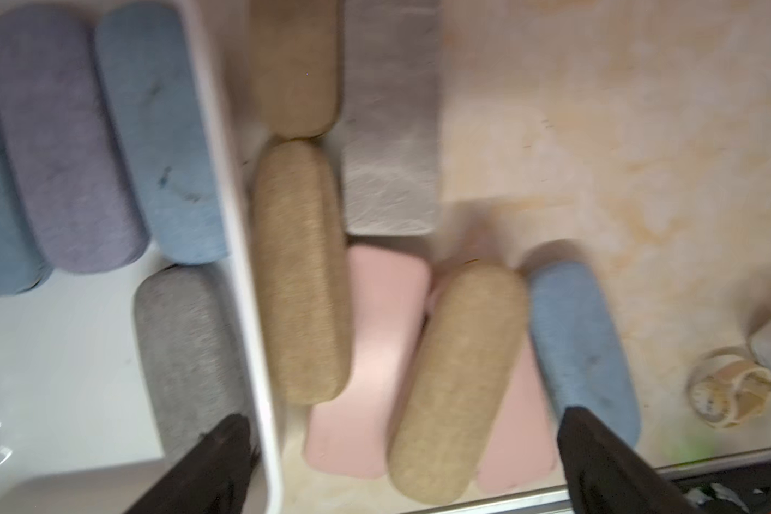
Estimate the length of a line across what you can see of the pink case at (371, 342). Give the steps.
Real size ~ 16.2 cm
Edge pixels: (341, 474), (393, 251)
Size in pixels = sqrt((393 - 341)**2 + (474 - 251)**2) = 229 px
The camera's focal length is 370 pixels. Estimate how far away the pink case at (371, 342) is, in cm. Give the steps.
Distance from the camera = focal length * real size / size in pixels = 370 * 16.2 / 229 = 26.2 cm
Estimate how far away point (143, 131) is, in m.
0.233
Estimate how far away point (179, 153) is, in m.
0.238
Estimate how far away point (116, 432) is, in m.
0.287
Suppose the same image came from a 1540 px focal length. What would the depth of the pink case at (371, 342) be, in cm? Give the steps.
Distance from the camera = focal length * real size / size in pixels = 1540 * 16.2 / 229 = 108.9 cm
